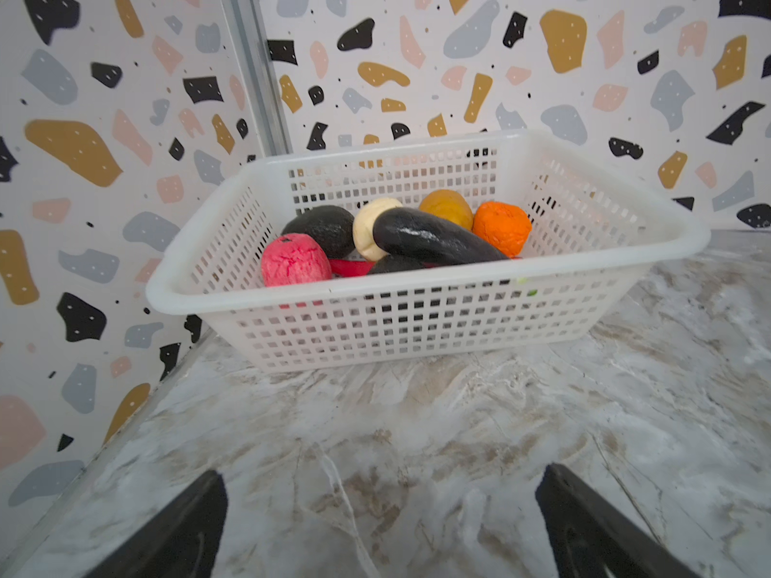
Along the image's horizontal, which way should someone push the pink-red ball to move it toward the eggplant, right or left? Right.
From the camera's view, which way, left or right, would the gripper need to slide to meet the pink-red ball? Left.
